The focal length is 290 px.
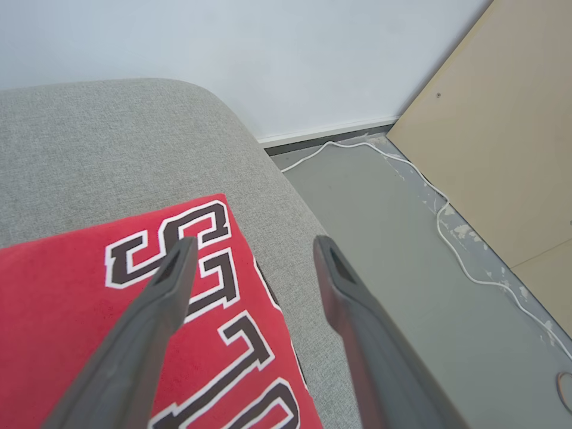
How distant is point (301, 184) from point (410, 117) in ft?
1.508

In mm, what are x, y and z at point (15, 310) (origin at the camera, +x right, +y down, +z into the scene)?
(-101, 36, 100)

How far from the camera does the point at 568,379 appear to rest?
2.340ft

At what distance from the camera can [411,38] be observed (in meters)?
0.712

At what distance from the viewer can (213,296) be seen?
5.28 inches

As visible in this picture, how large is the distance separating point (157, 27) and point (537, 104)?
820 mm

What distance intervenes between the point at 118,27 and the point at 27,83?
138 millimetres

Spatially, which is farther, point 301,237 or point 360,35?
point 360,35

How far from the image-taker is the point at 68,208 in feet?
0.626

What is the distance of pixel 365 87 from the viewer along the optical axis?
0.771 metres

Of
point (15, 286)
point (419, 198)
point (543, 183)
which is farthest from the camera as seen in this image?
point (419, 198)

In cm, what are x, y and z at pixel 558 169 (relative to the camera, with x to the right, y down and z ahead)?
(62.9, -10.4, 69.7)

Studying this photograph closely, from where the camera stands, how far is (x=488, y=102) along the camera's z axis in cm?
78.2

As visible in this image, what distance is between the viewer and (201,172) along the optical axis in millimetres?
260

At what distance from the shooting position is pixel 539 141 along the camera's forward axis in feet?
2.336

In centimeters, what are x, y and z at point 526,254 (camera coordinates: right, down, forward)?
(63.5, 10.5, 80.3)

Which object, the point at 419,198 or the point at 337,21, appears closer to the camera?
the point at 337,21

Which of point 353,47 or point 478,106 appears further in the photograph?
point 478,106

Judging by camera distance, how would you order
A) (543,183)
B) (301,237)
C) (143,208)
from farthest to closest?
(543,183), (301,237), (143,208)

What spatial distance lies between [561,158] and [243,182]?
79.1cm

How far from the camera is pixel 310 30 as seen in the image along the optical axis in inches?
21.00

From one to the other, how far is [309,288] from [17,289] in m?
0.181

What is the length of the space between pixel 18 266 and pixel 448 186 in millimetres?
1018
